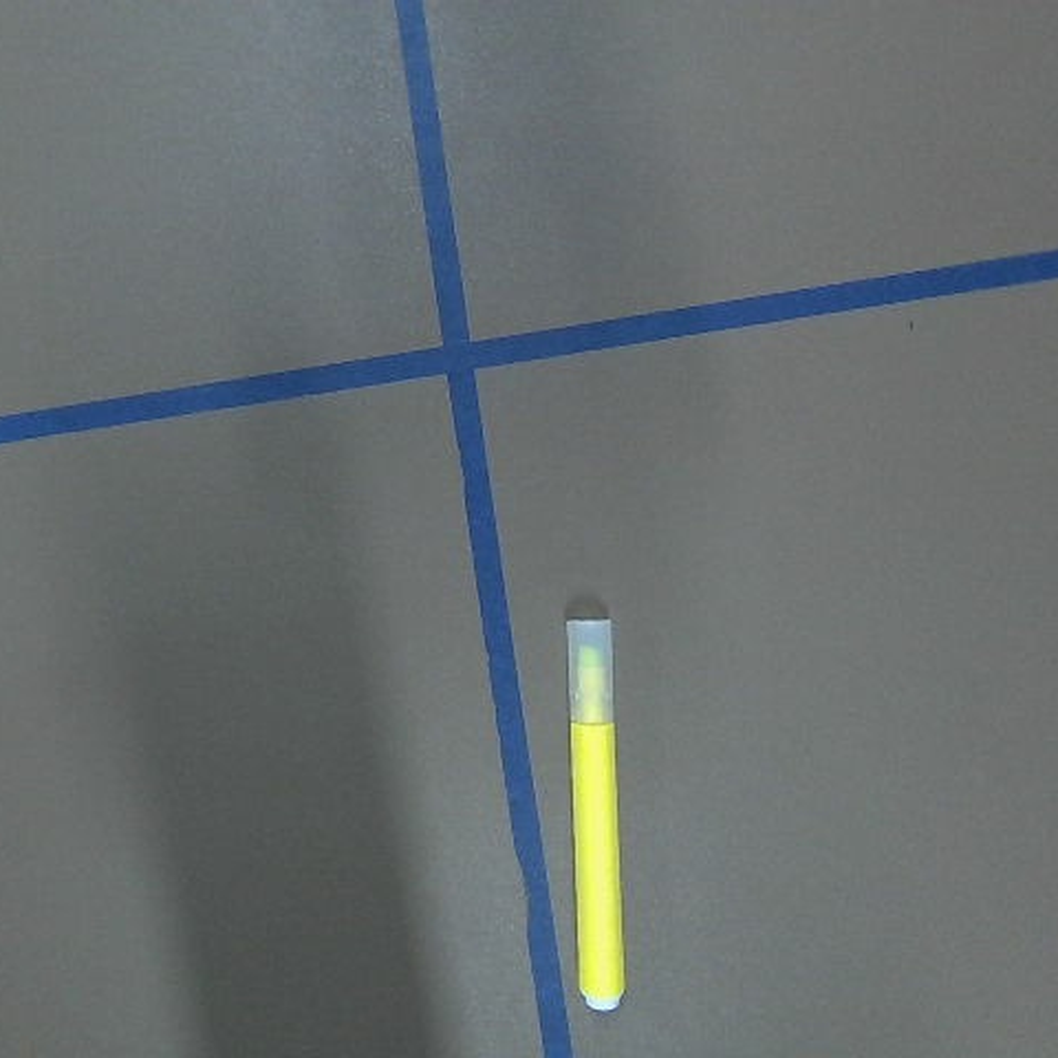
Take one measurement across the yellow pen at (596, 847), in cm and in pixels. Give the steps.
Physical size ≈ 14.0 cm
Endpoints: (588, 614), (602, 1010)
Size in the image = √((602 - 588)² + (1010 - 614)²) = 396 px
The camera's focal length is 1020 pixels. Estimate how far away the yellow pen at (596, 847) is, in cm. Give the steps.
Distance = focal length · physical size / size in the image = 1020 · 14.0 / 396 = 36.1 cm
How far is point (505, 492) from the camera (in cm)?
36.8
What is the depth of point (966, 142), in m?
0.36
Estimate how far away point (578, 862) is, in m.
0.36
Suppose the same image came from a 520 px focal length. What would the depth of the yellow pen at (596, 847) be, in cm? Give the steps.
Distance = focal length · physical size / size in the image = 520 · 14.0 / 396 = 18.4 cm
